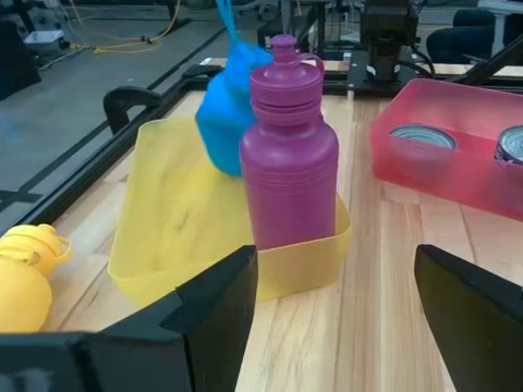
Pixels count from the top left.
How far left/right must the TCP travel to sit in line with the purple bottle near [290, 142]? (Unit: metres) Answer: Left 0.024 metres
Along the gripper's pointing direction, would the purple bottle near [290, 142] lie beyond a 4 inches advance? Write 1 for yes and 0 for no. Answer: 1
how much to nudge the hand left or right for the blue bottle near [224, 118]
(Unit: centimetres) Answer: Left 9.7 centimetres
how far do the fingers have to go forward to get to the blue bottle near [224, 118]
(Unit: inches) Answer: 10.4 inches
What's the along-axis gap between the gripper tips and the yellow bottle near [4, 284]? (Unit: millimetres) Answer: 122 millimetres
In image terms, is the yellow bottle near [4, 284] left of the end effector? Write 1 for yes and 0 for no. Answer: 1
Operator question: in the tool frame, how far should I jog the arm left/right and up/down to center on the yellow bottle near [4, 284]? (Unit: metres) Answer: Left 0.235 metres; down 0.091 metres
